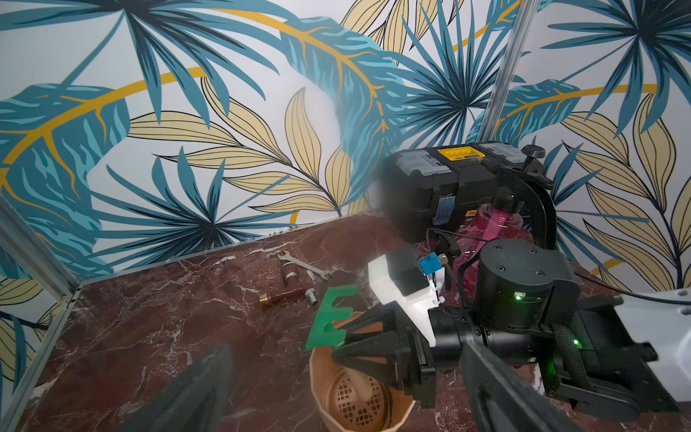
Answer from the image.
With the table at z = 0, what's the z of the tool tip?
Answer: 0.347m
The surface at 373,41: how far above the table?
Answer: 0.420m
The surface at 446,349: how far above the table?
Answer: 0.211m
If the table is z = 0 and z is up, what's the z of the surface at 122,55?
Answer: 0.396m
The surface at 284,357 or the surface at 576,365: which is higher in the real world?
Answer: The surface at 576,365
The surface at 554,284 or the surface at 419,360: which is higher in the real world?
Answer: The surface at 554,284
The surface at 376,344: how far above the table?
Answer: 0.201m
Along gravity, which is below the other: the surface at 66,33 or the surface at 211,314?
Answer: The surface at 211,314
